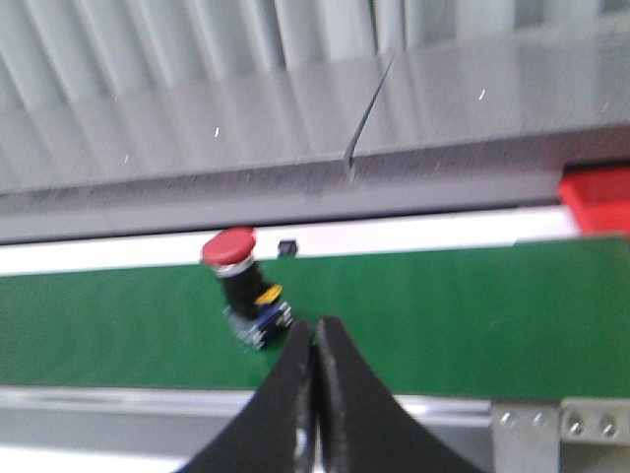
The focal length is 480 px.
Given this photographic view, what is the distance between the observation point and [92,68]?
117.7cm

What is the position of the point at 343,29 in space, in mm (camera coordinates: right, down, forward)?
(64, -404, 1006)

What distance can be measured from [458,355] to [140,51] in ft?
3.522

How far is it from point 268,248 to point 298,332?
18.79 inches

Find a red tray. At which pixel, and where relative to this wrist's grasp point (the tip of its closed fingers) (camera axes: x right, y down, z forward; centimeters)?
[596,197], offset (29.4, -6.1, 39.5)

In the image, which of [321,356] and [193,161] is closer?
[321,356]

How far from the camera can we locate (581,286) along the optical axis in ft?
1.040

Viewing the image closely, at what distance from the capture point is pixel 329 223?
610 mm

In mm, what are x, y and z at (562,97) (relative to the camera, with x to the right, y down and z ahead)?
(289, -147, 564)

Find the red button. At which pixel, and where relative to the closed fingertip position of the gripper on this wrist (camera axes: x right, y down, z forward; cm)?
(241, 286), offset (-4.7, 0.7, 19.0)

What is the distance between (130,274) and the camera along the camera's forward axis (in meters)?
0.456

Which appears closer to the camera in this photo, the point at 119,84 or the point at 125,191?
the point at 125,191

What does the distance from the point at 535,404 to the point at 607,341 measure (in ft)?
0.202

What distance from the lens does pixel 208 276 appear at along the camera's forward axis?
42.4 cm

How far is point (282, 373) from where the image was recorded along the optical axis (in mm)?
89

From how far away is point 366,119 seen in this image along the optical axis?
0.645 metres

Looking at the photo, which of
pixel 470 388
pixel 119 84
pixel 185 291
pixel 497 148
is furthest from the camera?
pixel 119 84

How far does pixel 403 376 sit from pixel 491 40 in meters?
0.822

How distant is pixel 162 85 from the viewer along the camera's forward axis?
3.799 feet
